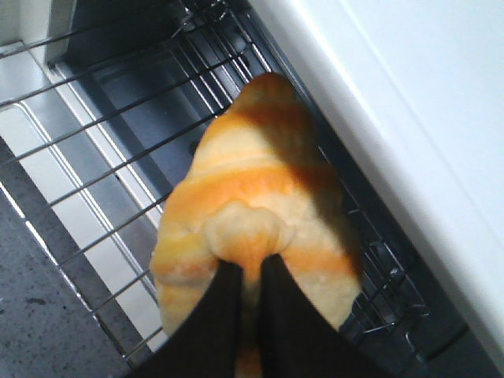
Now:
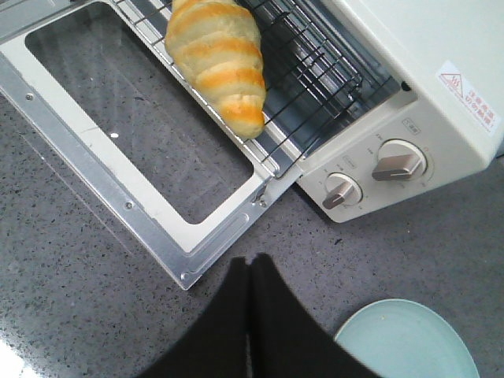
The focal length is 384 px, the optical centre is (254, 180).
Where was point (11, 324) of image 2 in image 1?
out of view
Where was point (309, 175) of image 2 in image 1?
out of view
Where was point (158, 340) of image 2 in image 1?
out of view
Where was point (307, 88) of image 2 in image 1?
hidden
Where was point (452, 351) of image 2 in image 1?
out of view
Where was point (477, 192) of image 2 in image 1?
out of view
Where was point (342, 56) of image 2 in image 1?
[384, 231]
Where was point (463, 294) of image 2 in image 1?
out of view
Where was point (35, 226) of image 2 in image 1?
out of view
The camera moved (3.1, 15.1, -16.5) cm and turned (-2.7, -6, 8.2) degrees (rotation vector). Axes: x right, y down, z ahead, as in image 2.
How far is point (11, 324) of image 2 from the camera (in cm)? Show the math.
Match in image 1: out of view, so can't triangulate
Depth by eye ≈ 28.7 cm
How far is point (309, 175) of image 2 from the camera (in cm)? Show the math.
Match in image 1: out of view, so can't triangulate
Depth by eye ≈ 37.3 cm
